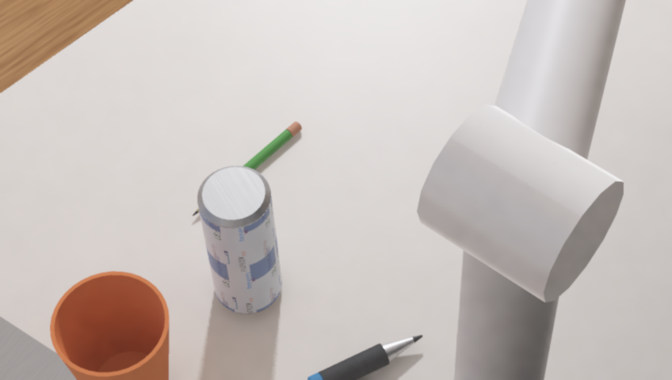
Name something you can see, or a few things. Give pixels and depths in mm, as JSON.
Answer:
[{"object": "can", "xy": [240, 238], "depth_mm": 1100}]

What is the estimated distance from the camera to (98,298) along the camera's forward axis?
1120 millimetres

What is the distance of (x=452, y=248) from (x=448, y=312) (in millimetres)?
57

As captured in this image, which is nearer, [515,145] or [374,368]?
[515,145]

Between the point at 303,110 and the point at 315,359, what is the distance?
236mm

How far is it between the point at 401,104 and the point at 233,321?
0.807 feet

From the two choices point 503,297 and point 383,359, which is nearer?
point 503,297

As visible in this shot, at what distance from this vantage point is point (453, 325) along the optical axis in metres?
1.19

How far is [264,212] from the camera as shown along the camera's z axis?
1.09m

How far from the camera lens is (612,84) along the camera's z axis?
1308 mm

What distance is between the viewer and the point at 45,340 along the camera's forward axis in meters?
1.19

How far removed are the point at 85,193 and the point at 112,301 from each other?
0.539 ft

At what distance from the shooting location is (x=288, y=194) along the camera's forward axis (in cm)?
125.7

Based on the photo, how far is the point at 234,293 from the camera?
1.17m

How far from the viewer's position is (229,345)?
3.878ft

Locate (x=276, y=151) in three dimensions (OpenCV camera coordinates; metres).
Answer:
(-0.050, -0.032, 1.281)

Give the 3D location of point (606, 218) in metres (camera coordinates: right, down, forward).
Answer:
(0.126, 0.013, 0.716)
